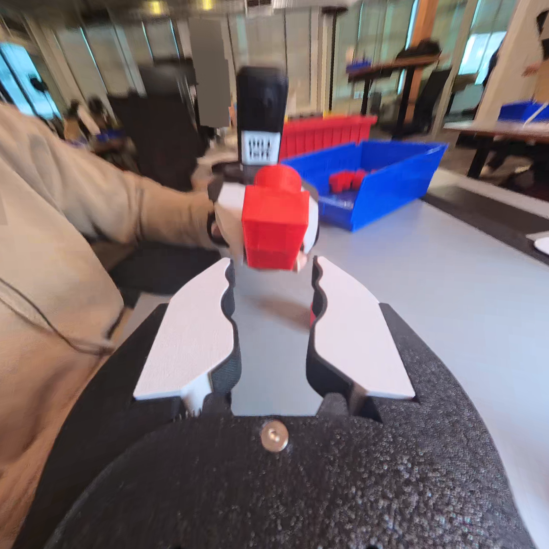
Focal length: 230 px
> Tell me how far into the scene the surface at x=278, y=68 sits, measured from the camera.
19.1 cm.
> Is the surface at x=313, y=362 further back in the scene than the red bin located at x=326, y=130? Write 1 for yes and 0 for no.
0
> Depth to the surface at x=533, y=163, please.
150.1 cm.
